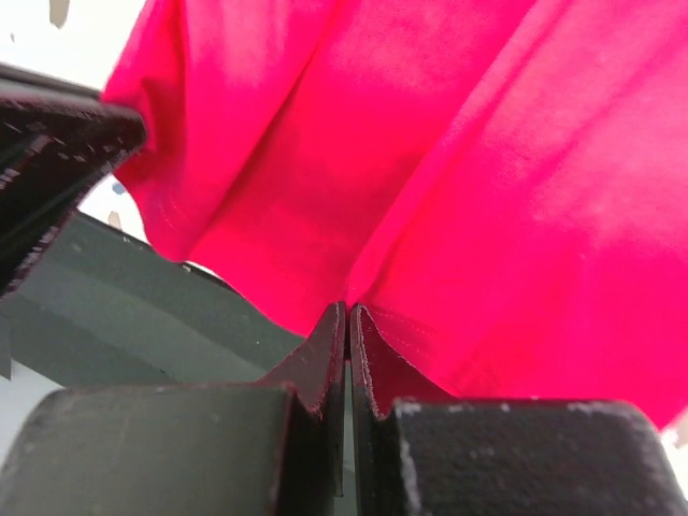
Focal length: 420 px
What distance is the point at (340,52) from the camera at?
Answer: Roughly 146mm.
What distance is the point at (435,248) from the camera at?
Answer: Roughly 137mm.
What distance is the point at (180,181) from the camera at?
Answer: Roughly 157mm.
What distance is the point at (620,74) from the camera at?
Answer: Roughly 118mm.
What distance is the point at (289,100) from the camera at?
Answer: Roughly 154mm.
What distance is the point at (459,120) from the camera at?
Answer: Roughly 126mm.
